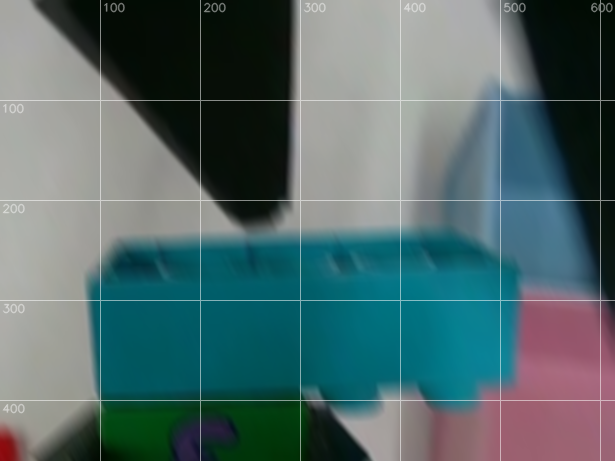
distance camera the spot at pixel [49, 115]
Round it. Approximately 0.36 m.
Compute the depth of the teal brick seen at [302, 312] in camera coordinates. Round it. Depth: 0.12 m.
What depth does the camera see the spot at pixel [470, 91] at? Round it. Roughly 0.38 m.
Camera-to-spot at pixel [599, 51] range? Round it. The spot at pixel [599, 51] sits about 0.07 m away.
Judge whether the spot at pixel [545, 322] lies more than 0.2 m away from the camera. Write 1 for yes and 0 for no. 1
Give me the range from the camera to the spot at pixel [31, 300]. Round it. That's 0.33 m.
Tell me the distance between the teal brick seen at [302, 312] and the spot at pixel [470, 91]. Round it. About 0.28 m.
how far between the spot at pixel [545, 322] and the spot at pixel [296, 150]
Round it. Roughly 0.13 m.
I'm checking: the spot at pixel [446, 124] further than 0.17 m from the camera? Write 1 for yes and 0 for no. 1
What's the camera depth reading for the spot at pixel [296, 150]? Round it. Around 0.36 m.
